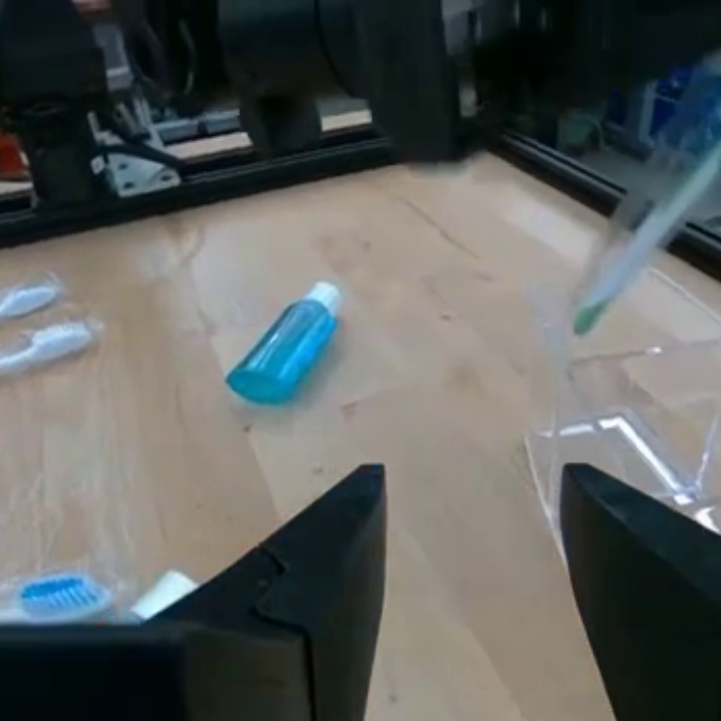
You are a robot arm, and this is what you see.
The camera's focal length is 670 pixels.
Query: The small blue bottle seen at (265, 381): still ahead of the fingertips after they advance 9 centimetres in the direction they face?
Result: yep
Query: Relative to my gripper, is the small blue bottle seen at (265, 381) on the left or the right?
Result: left
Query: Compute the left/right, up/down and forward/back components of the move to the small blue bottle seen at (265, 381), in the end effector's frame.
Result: 8.2 centimetres to the left, 6.5 centimetres down, 21.6 centimetres forward
